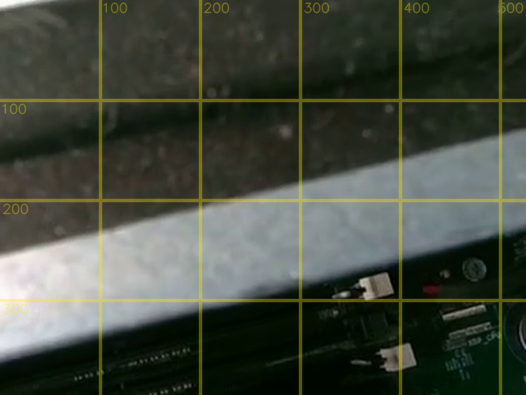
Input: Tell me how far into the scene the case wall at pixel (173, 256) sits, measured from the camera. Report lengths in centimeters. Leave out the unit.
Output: 2.9
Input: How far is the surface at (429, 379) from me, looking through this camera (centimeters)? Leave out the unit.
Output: 18.0
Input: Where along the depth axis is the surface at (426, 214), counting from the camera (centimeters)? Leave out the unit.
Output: 3.1
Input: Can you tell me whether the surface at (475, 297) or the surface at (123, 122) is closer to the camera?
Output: surface at (123, 122)
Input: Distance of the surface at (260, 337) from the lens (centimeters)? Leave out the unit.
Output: 17.2
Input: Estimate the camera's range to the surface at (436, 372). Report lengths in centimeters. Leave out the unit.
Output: 18.0
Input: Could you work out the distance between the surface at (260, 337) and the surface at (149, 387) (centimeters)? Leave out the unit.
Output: 3.7
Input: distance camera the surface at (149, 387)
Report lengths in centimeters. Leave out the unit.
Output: 16.4
